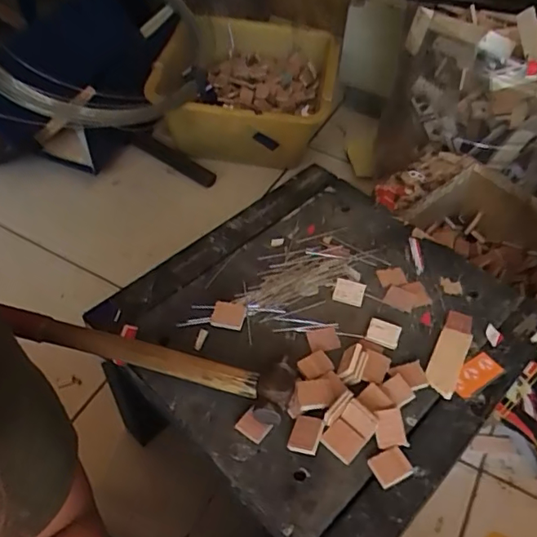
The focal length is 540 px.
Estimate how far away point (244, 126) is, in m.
0.82
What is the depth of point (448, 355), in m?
0.41
